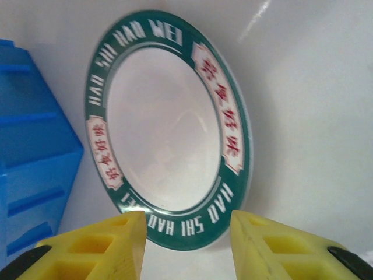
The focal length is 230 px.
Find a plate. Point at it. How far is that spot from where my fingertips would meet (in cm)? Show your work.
Where the fingertips would meet: pixel (188, 222), depth ≈ 9.4 cm
Plate: pixel (169, 128), depth ≈ 17.2 cm
Forward = object depth - fingertip depth = 17.2 - 9.4 = 7.8 cm
Right of the fingertips ≈ -1.3 cm
Down from the fingertips ≈ -4.2 cm
Distance = √(forward² + right² + down²) = √(7.8² + (-1.3)² + (-4.2)²) = 9.0 cm
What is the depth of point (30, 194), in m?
0.280
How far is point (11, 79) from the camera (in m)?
0.298
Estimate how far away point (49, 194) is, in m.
0.313
